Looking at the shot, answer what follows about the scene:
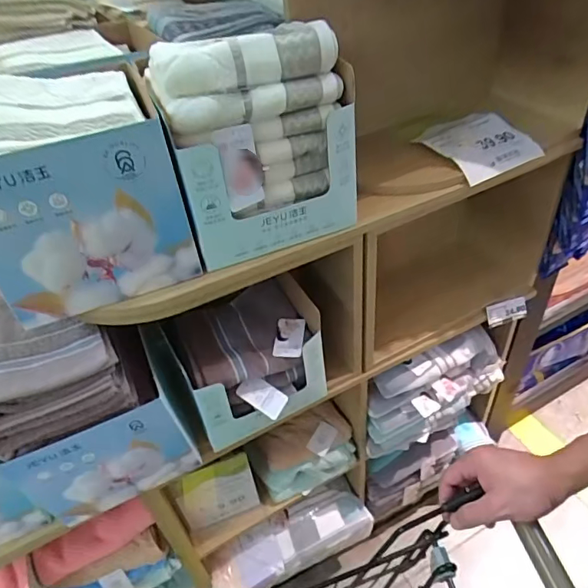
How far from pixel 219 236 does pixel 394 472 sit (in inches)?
34.87

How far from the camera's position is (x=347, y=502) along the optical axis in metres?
1.171

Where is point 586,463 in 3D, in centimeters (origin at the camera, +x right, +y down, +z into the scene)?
(28.1, 16.3, 46.9)

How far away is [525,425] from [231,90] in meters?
1.569

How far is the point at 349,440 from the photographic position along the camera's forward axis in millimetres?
1032

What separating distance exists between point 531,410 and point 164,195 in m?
1.566

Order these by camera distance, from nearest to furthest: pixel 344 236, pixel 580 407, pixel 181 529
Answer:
pixel 344 236 < pixel 181 529 < pixel 580 407

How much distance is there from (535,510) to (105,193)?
52.9 cm

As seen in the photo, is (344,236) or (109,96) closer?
(109,96)

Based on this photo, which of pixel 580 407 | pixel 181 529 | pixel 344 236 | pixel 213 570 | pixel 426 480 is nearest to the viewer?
pixel 344 236

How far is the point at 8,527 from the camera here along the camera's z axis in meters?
0.666

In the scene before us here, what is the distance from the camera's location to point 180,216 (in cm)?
51.4

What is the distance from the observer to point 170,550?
35.25 inches

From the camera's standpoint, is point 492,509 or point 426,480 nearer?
point 492,509

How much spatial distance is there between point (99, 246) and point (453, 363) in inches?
28.28

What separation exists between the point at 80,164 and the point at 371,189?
0.381 meters

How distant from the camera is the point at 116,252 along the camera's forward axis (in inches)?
20.07

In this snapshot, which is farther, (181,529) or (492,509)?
(181,529)

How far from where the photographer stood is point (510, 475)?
50.9 centimetres

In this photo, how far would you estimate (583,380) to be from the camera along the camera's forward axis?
1721 millimetres

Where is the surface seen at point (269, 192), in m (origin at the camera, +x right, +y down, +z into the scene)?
(-0.028, -0.115, 0.549)

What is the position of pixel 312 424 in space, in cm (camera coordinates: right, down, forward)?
(4.0, 27.4, 102.6)

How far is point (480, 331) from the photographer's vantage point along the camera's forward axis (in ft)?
3.209
